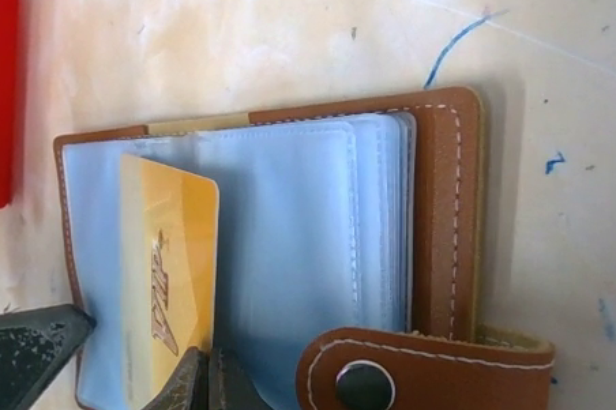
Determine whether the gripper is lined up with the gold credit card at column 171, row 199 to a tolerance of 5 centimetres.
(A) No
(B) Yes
(B)

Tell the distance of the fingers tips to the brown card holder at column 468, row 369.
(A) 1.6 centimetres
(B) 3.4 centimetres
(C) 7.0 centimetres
(C)

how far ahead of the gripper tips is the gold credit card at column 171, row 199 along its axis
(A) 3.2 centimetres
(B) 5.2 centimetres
(A)

